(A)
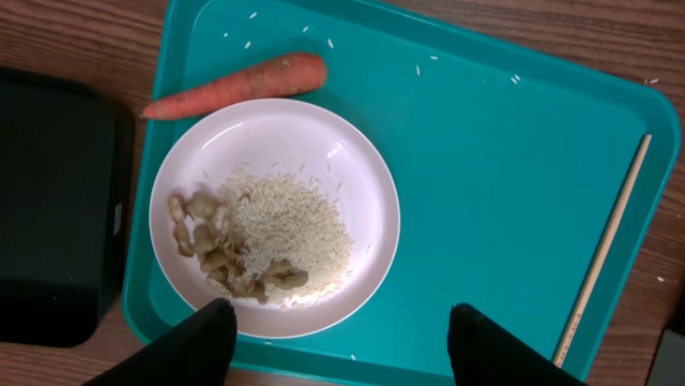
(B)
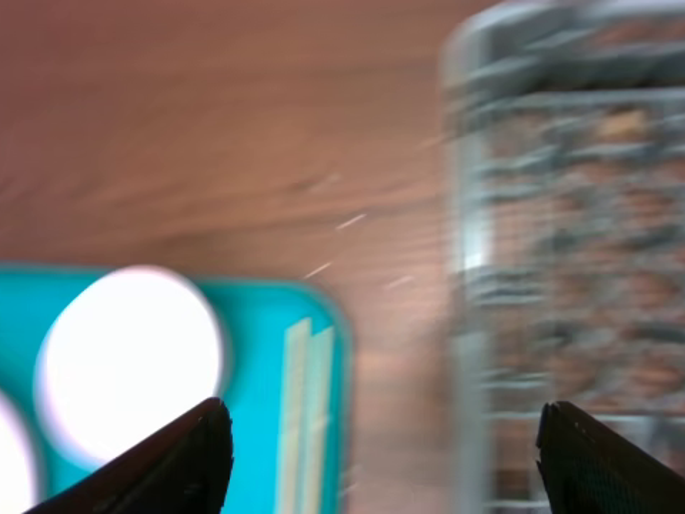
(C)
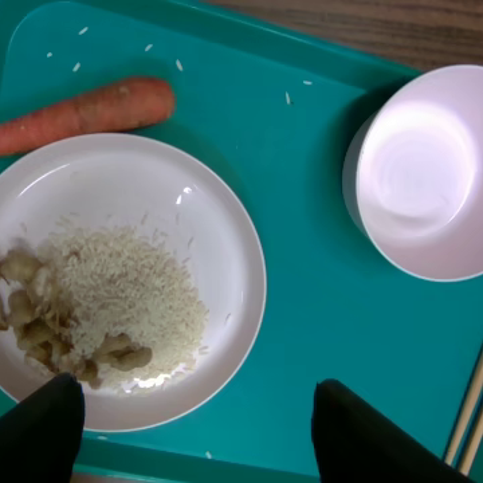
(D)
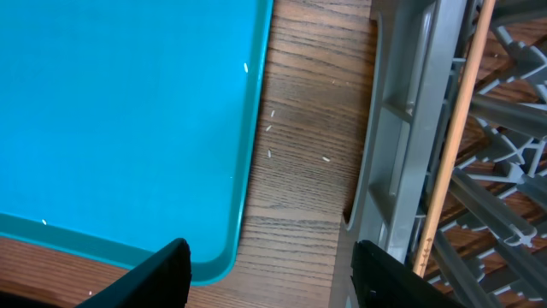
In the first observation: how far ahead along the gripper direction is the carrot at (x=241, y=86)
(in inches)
~6.7in.
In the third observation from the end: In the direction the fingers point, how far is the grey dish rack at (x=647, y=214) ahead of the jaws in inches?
~8.5in.
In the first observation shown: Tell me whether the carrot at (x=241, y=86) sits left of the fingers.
Yes.
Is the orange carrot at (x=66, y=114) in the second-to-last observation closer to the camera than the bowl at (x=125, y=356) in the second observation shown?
Yes.
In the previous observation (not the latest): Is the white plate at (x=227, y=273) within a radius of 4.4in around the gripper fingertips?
No.
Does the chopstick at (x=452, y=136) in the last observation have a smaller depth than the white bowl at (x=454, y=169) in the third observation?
Yes.
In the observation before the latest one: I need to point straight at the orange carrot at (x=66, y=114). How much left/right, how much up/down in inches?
2.8in to the left, 1.2in up.
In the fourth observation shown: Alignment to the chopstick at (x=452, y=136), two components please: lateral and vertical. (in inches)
2.8in to the right, 1.3in up.
